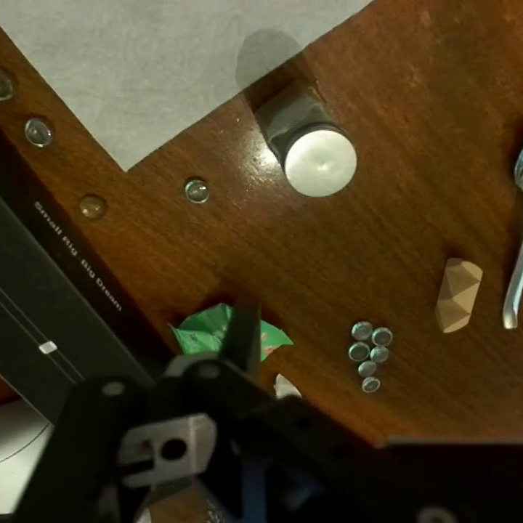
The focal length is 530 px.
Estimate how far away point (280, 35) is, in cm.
36.4
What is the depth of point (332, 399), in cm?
53.2
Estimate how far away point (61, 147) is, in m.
0.37
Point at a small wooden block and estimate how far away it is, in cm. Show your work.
Pixel: (462, 278)
Edges: (439, 292), (475, 301)
Apparent size = √((475 - 439)² + (301 - 292)²) = 37 px
Real size ≈ 3.2 cm
Distance = focal length × real size / apparent size = 530 × 3.2 / 37 = 45.8 cm
